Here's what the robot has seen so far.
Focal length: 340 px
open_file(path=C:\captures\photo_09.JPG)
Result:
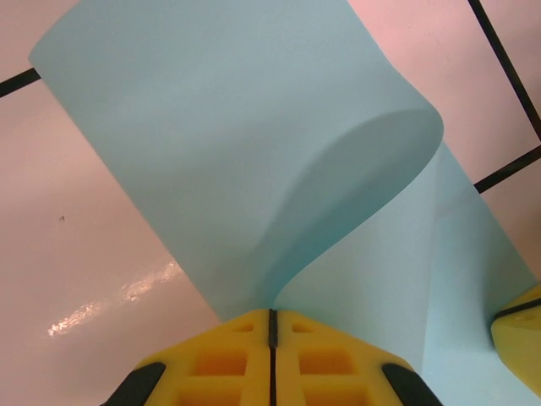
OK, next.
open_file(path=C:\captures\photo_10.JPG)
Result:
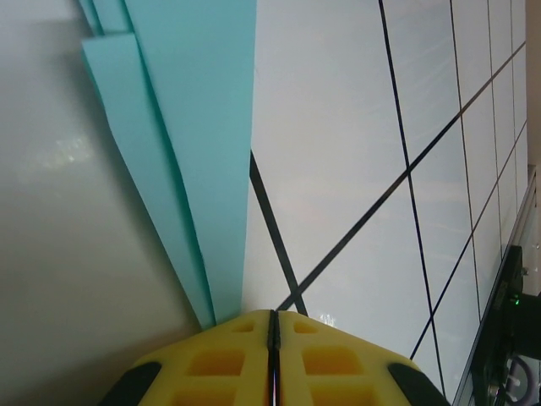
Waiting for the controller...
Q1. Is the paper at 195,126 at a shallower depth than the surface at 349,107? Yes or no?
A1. yes

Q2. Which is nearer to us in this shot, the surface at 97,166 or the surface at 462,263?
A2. the surface at 97,166

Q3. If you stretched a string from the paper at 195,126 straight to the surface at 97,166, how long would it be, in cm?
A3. 2.3 cm

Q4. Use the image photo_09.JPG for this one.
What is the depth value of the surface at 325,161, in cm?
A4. 11.0 cm

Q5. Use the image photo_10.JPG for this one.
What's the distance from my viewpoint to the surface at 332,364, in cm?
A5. 7.1 cm

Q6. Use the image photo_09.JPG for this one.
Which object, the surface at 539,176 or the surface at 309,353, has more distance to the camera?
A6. the surface at 539,176

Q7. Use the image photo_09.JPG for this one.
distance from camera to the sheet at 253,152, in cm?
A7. 10.7 cm

